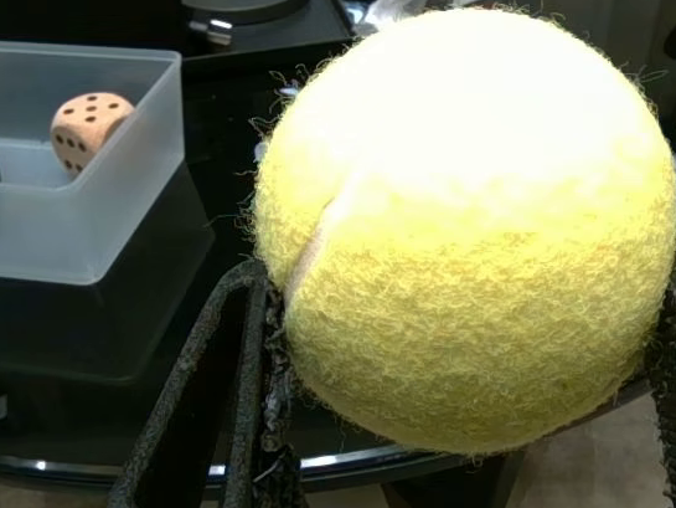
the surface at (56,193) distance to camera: 0.447 m.
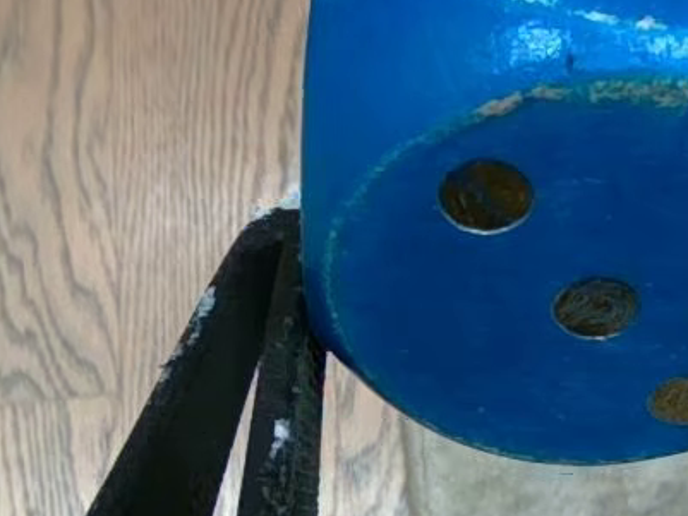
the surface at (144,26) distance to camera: 0.736 m.
